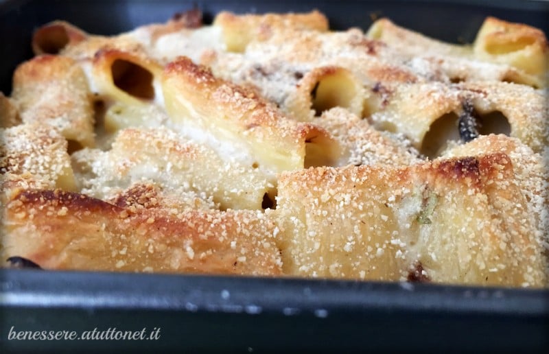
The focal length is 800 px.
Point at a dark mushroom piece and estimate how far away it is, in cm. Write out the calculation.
Location: (468, 123)
Edge pixels: (468, 101), (468, 141)
Apparent size = 141 - 101 = 40 px
True size: about 1.2 cm
Depth = focal length * true size / apparent size = 800 * 1.2 / 40 = 24.0 cm
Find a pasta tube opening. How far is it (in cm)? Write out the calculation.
Location: (55, 38)
Edge pixels: (32, 44), (82, 31)
Apparent size = sqrt((82 - 32)^2 + (44 - 31)^2) = 52 px
True size: about 1.8 cm
Depth = focal length * true size / apparent size = 800 * 1.8 / 52 = 27.7 cm
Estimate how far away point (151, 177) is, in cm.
21.9
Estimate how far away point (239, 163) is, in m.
0.221
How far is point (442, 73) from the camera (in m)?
0.261
